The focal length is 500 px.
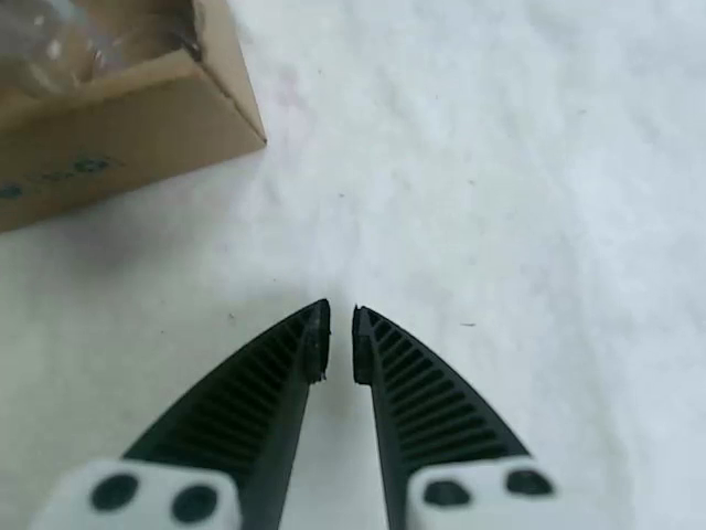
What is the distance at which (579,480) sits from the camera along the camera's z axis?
17.0cm

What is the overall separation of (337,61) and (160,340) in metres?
0.127

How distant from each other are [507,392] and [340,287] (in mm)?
70

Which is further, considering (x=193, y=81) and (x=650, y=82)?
(x=650, y=82)

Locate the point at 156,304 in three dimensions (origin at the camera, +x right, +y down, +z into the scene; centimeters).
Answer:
(-7.8, 1.5, 18.7)

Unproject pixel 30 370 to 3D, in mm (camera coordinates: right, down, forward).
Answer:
(-125, 40, 188)

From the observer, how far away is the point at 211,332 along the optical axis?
184 mm

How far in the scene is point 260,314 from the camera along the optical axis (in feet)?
0.604

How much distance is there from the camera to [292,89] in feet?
0.641

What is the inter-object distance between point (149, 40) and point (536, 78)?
0.149 meters

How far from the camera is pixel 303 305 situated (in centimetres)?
18.3

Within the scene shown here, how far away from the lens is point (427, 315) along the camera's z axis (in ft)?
0.594

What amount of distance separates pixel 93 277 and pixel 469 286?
0.142 metres

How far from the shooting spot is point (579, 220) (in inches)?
7.17

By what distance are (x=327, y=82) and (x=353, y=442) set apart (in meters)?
0.136

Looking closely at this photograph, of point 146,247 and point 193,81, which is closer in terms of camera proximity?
point 193,81

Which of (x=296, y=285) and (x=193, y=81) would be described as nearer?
(x=193, y=81)

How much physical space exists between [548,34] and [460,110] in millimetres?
45

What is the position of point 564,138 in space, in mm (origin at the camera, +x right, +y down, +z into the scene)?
(75, -47, 186)

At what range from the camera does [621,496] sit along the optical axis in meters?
0.169

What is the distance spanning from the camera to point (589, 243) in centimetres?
18.1
